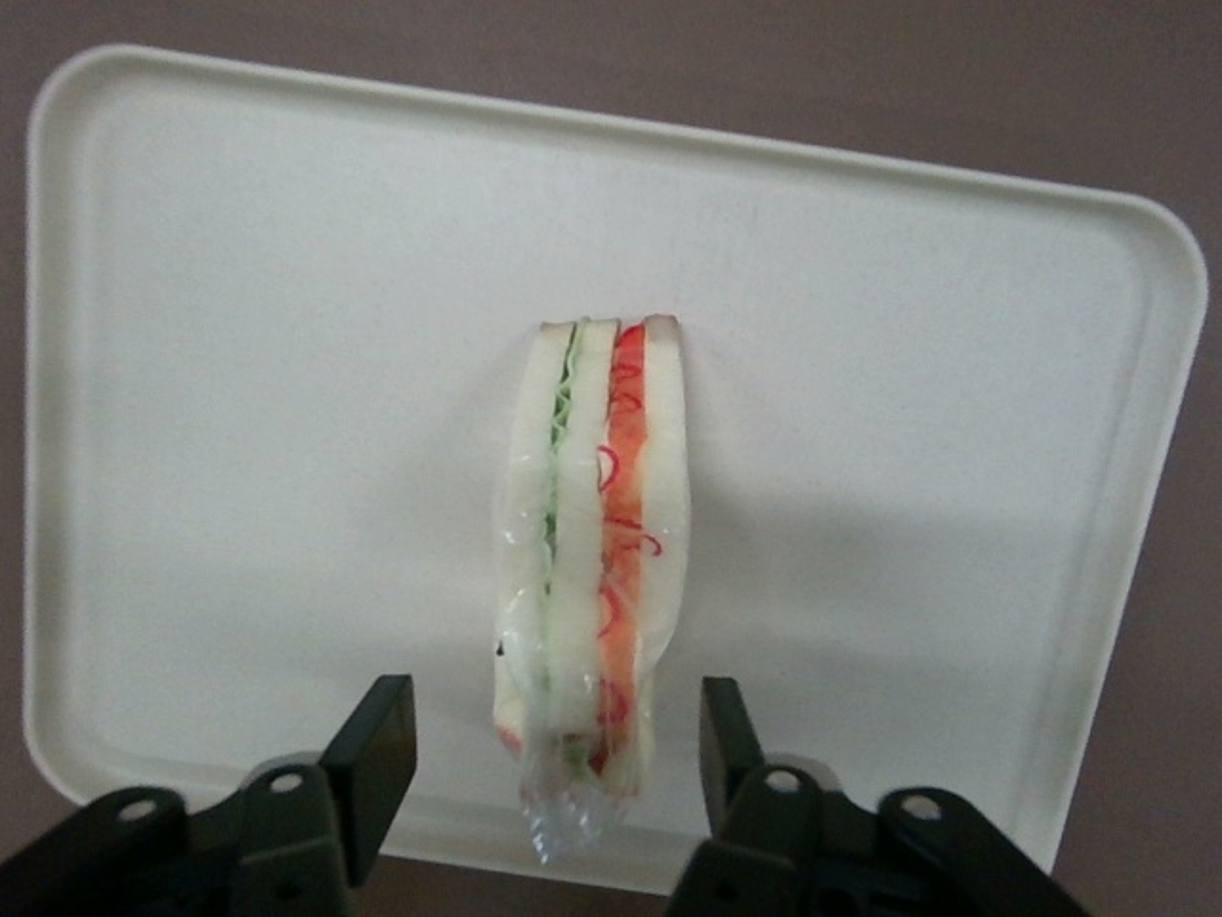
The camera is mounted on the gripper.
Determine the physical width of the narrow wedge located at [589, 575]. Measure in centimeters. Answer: Approximately 4.9 cm.
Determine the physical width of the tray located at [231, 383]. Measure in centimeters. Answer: Approximately 27.3 cm.
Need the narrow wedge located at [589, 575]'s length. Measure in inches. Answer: Approximately 6.1 in.
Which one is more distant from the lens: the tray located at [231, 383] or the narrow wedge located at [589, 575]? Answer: The tray.
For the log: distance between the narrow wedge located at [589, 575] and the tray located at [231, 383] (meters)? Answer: Approximately 0.151 m.
